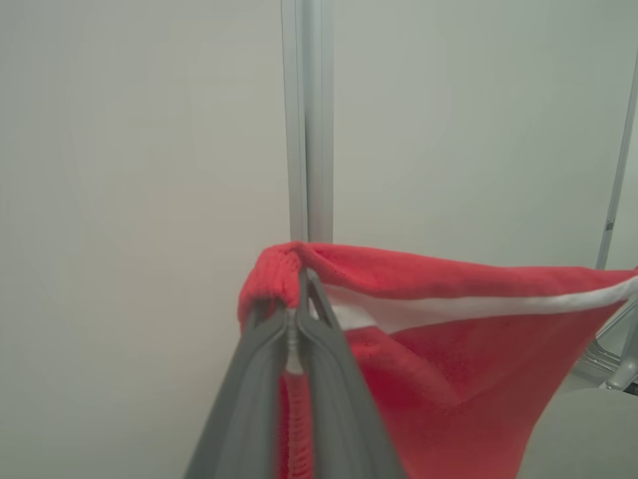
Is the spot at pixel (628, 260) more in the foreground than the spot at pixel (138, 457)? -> no
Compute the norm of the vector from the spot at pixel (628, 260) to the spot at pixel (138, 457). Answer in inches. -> 50.1 inches
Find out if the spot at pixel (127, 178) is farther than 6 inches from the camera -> yes
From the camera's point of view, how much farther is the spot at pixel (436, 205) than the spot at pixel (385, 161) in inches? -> 3.2 inches
